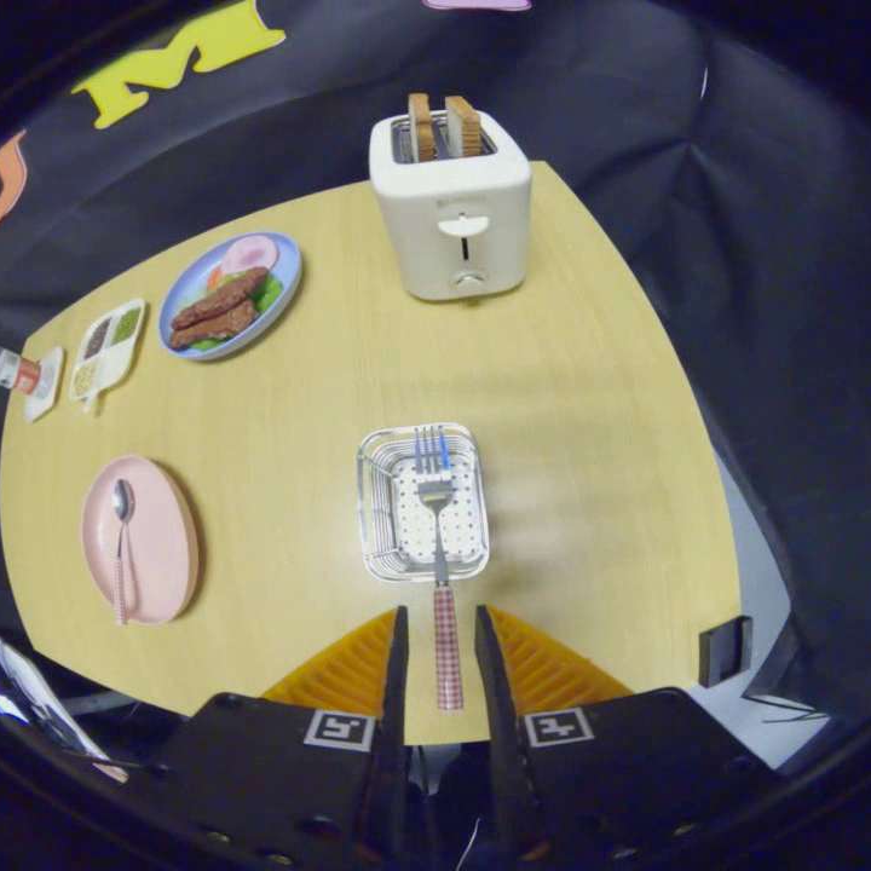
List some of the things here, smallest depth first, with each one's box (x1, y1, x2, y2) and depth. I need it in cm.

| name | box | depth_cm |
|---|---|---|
| white toaster | [369, 111, 532, 300] | 24.9 |
| silver wire basket | [357, 423, 489, 583] | 29.8 |
| pink plate | [81, 455, 198, 624] | 31.3 |
| brown grilled meat | [169, 299, 258, 350] | 34.6 |
| brown grilled meat | [171, 266, 269, 330] | 35.2 |
| blue plate | [155, 232, 302, 360] | 39.0 |

